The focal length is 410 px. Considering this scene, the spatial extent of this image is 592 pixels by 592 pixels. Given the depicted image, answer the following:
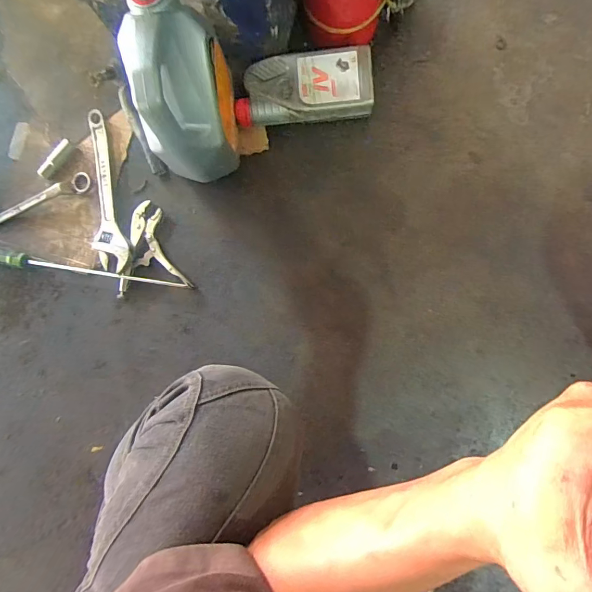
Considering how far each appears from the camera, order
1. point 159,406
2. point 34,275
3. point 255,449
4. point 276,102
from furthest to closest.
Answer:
point 34,275
point 276,102
point 159,406
point 255,449

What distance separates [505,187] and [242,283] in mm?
497

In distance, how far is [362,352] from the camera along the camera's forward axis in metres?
0.741

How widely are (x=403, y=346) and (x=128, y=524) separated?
0.523 metres

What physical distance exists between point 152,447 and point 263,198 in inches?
19.55

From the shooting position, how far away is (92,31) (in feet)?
2.395

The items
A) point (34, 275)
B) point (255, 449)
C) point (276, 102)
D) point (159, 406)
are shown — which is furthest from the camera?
point (34, 275)

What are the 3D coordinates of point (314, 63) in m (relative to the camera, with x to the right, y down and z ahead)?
(0.031, -0.385, 0.679)

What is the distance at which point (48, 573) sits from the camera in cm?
77.7

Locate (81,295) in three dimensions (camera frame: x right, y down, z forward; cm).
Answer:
(-39.7, -0.1, 76.0)

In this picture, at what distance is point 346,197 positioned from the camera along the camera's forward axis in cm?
72.5

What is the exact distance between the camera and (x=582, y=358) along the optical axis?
2.324 feet

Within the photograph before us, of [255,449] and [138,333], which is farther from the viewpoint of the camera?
[138,333]

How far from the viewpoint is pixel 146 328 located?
29.92 inches

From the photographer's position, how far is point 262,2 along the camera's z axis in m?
0.565

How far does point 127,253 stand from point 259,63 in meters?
0.395

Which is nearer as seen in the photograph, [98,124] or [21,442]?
[98,124]

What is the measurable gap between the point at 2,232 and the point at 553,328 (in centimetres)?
99.2

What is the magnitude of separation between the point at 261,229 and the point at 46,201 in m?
0.385

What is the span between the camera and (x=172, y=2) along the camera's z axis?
48.7cm

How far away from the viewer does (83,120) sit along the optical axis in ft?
2.431

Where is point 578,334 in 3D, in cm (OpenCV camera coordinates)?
(49.5, 6.8, 71.8)

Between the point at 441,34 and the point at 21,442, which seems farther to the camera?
the point at 21,442
